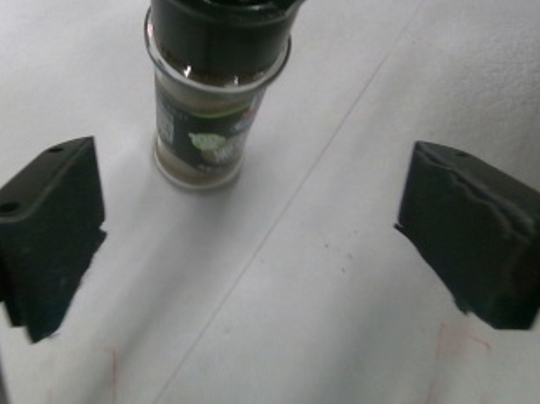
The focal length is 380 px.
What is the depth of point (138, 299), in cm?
15.2
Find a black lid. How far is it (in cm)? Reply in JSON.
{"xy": [219, 26], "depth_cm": 8.5}
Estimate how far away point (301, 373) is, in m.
0.151
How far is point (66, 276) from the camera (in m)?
0.078
